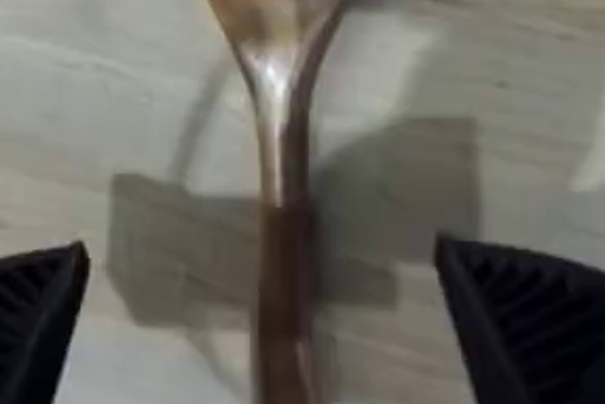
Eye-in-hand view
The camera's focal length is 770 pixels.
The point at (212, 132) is zero centimetres above the table.
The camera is twenty-six centimetres above the table.
